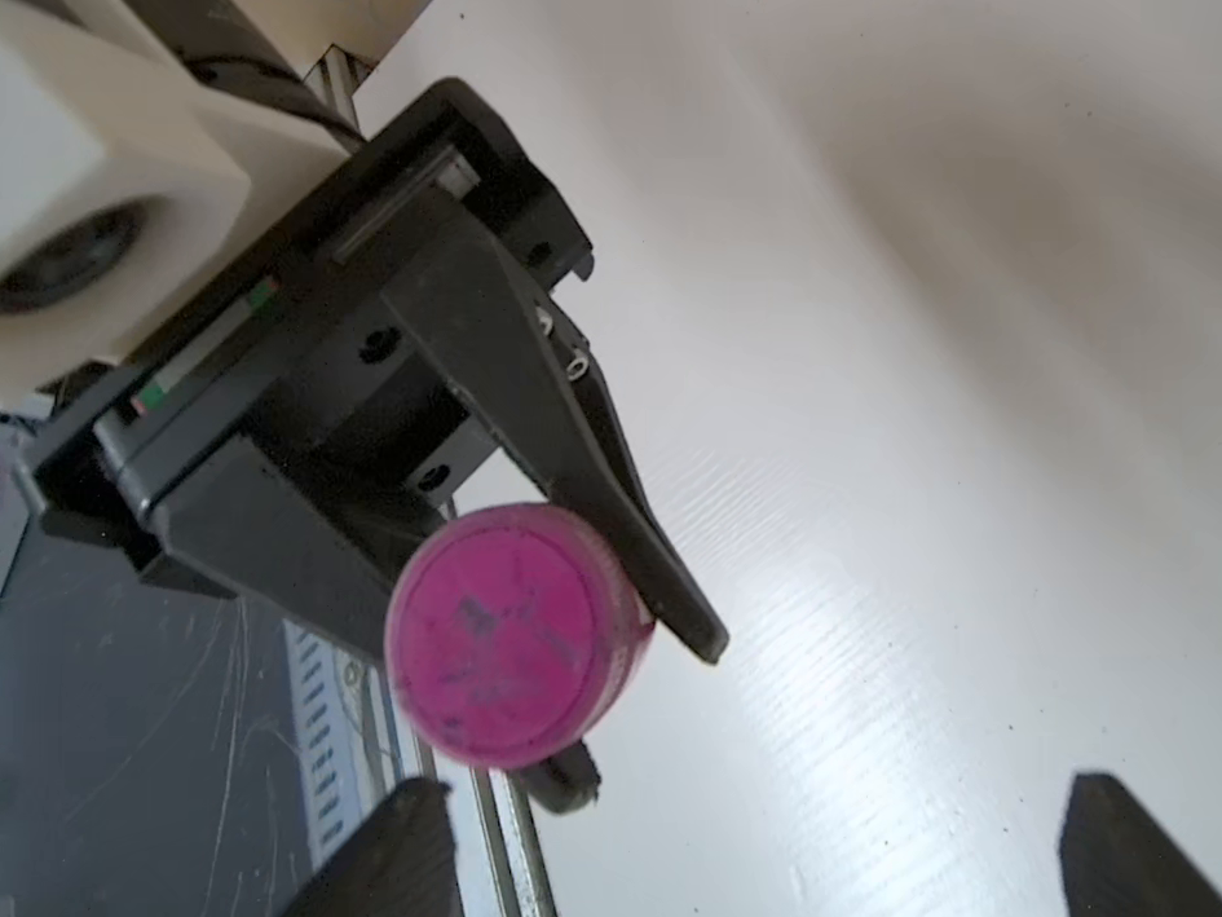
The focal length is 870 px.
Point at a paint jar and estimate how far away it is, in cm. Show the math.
Position in the image: (515, 636)
Opposite edges: (421, 546), (595, 720)
Span in the image = √((595 − 421)² + (720 − 546)²) = 246 px
Real span ≈ 3.8 cm
Distance = focal length × real span ÷ span in the image = 870 × 3.8 ÷ 246 = 13.4 cm
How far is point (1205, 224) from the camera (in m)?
0.27
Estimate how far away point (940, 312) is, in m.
0.32
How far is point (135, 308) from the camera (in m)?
0.11
